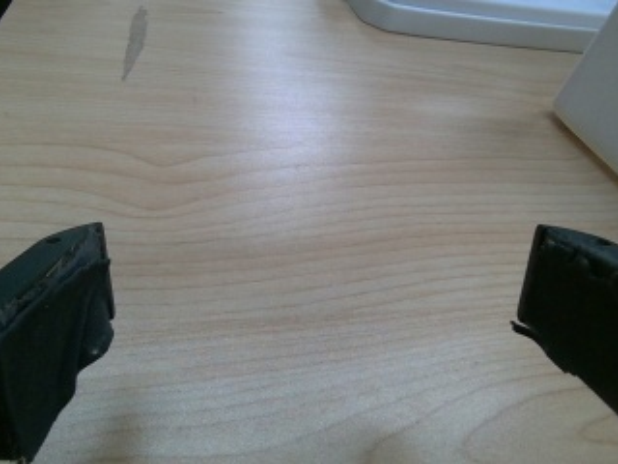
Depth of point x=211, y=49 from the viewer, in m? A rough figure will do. 0.23 m.
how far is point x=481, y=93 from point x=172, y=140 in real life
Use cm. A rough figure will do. 19 cm.
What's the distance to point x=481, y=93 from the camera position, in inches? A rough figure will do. 10 in.
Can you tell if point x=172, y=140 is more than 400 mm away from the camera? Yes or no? No.
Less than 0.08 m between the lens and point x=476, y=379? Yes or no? No.
